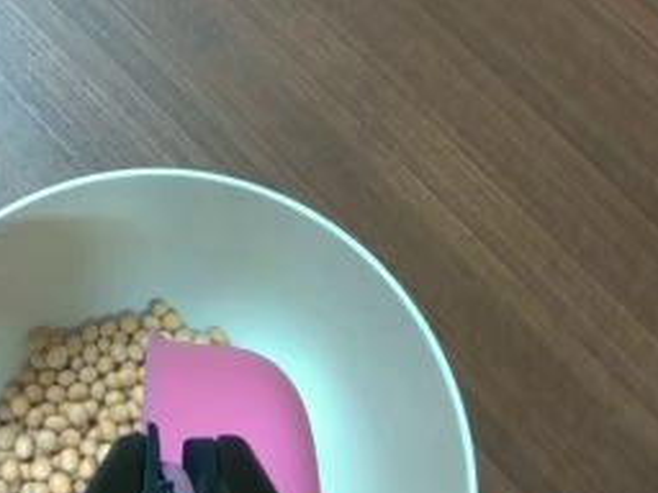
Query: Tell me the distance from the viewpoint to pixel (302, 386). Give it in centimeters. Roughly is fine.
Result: It's roughly 30 cm from the lens.
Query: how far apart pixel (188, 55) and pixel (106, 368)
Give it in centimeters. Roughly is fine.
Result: They're about 17 cm apart.
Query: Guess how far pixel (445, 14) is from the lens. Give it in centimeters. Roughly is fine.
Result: Roughly 42 cm.
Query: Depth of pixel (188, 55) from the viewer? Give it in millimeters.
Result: Maybe 381 mm.
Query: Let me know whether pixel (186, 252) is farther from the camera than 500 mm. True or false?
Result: False.
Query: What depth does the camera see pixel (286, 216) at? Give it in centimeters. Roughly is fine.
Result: 25 cm from the camera.
